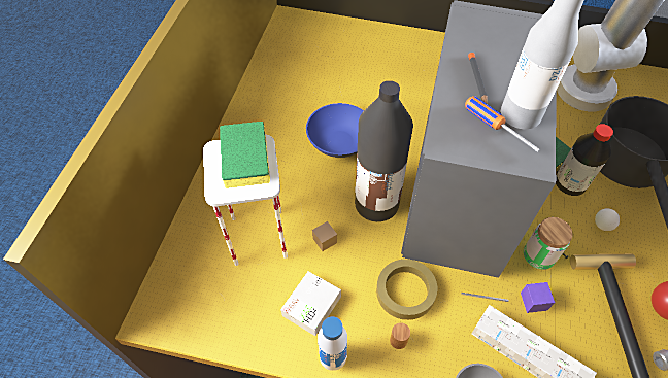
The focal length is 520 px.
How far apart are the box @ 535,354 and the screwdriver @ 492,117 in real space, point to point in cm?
38.8 cm
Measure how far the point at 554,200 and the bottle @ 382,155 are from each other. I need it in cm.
41.8 cm
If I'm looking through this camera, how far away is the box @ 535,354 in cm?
80.9 cm
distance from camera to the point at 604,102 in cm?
112.8 cm
